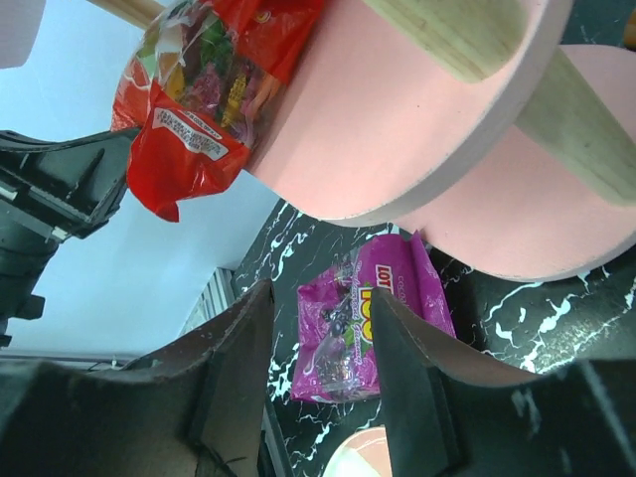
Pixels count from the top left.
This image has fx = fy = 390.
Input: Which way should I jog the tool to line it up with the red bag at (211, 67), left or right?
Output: left
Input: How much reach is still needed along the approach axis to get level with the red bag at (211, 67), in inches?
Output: approx. 5.7 in
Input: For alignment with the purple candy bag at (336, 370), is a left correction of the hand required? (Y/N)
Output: N
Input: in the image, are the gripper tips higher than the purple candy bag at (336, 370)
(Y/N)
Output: Y
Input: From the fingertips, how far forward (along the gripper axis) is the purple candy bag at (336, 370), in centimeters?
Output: approx. 5.0 cm
